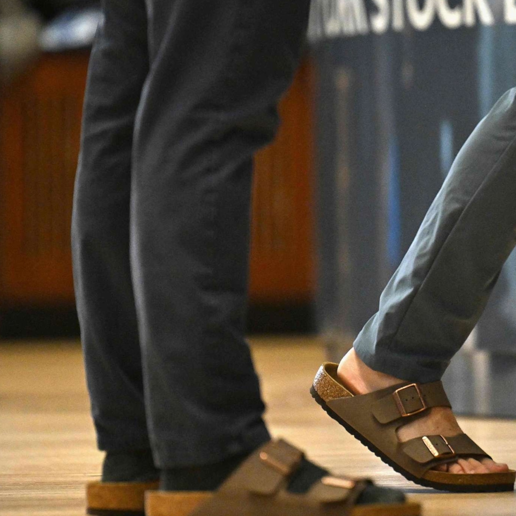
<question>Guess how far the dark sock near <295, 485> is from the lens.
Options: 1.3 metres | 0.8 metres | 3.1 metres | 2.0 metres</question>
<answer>2.0 metres</answer>
